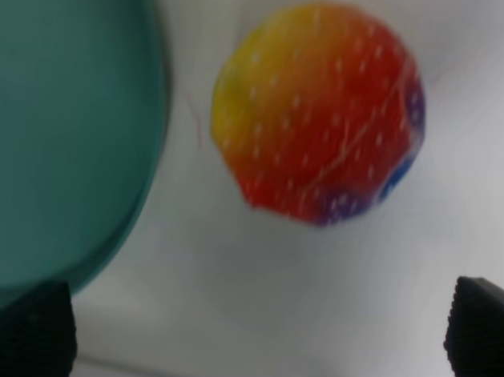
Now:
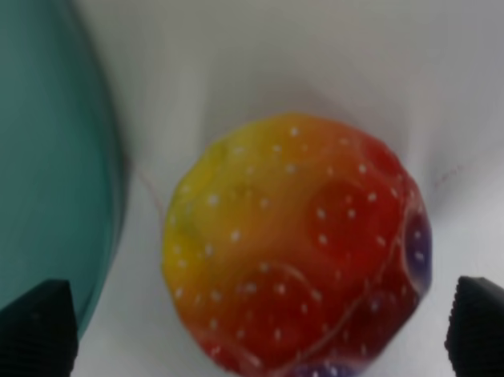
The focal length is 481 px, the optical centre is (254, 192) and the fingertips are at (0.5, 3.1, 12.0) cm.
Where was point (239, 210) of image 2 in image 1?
[276, 62]
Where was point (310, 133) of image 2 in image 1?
[329, 13]
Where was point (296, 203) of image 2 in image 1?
[320, 56]
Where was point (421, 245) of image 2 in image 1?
[417, 106]
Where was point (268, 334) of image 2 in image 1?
[299, 158]
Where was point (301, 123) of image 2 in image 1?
[322, 8]
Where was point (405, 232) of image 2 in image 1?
[404, 88]
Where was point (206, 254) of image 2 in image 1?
[250, 100]
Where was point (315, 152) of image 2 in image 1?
[333, 23]
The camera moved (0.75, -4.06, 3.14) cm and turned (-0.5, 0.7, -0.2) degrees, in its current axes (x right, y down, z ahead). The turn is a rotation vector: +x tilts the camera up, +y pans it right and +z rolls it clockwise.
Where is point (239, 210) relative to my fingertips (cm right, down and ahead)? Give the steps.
Same point in image 1: (276, 62)
Lens distortion: small
With the camera's turn undone = (276, 62) rotated by (0.5, -0.7, 0.2) degrees = (271, 58)
Disparity in y = 58 - 210 = -152 px
Pixels from centre = 58 - 192 = -134 px
Depth = (focal length × move down - pixels from centre × move ahead) / disparity = (481 × (-4.06) - (-134) × 3.14) / (-152) = (-1952.86 - (-420.76)) / (-152) = -1532.1 / (-152) = 10.1 cm
Right of the camera = (x - centre x) × depth / focal length = (239 - 254) × 10.1 / 481 = -0.3 cm
Down from the camera = (y - centre y) × depth / focal length = (210 - 192) × 10.1 / 481 = 0.4 cm
Offset = (right, down, depth) - fingertips = (-0.3, 0.4, 10.1) - (0.5, 3.1, 12.0) = (-0.8, -2.7, -1.9) cm
Is that point where the fingertips would close? no
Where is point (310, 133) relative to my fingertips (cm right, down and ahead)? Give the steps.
Same point in image 1: (329, 13)
Lens distortion: small
With the camera's turn undone = (329, 13) rotated by (0.5, -0.7, 0.2) degrees = (324, 9)
Disparity in y = 9 - 133 = -124 px
Pixels from centre = 9 - 192 = -183 px
Depth = (focal length × move down - pixels from centre × move ahead) / disparity = (481 × (-4.06) - (-183) × 3.14) / (-124) = (-1952.86 - (-574.62)) / (-124) = -1378.24 / (-124) = 11.1 cm
Right of the camera = (x - centre x) × depth / focal length = (310 - 254) × 11.1 / 481 = 1.3 cm
Down from the camera = (y - centre y) × depth / focal length = (133 - 192) × 11.1 / 481 = -1.4 cm
Offset = (right, down, depth) - fingertips = (1.3, -1.4, 11.1) - (0.5, 3.1, 12.0) = (0.8, -4.5, -0.9) cm
Is that point where the fingertips would close? no
